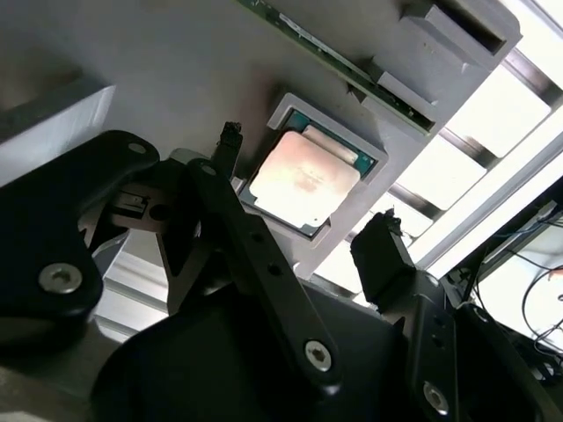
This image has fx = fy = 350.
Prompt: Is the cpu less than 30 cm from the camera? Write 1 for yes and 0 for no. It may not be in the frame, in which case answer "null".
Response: 1

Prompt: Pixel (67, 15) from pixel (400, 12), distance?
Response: 13.8 cm

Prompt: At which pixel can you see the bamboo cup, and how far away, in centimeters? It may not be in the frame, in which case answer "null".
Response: null

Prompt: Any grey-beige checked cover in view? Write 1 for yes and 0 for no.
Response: 0

